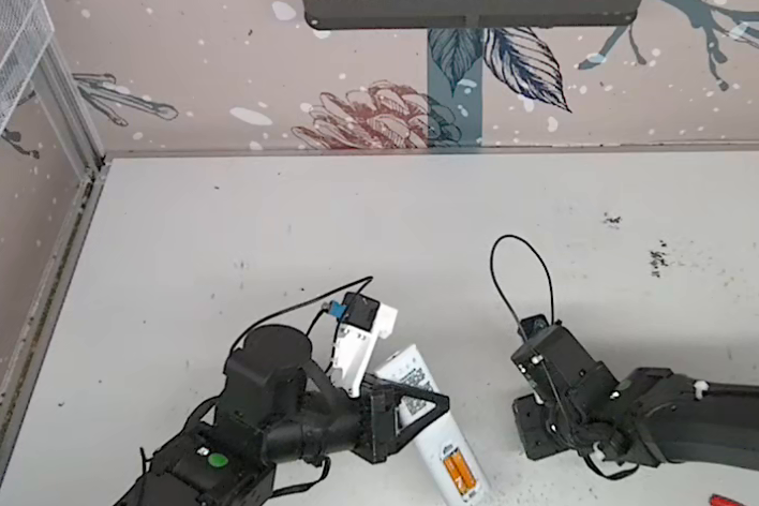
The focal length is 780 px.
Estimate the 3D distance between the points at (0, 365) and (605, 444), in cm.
82.2
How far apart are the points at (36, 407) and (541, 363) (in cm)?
64.8
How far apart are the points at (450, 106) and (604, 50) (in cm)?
24.9
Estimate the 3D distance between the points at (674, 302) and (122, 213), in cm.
82.3
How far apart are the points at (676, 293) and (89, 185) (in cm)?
93.8
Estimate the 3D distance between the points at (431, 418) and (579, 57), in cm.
65.5
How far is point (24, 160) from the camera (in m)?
1.136
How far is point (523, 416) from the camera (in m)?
0.846
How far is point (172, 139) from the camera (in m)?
1.291
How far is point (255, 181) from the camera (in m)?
1.231
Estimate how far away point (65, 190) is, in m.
1.263
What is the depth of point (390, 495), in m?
0.903
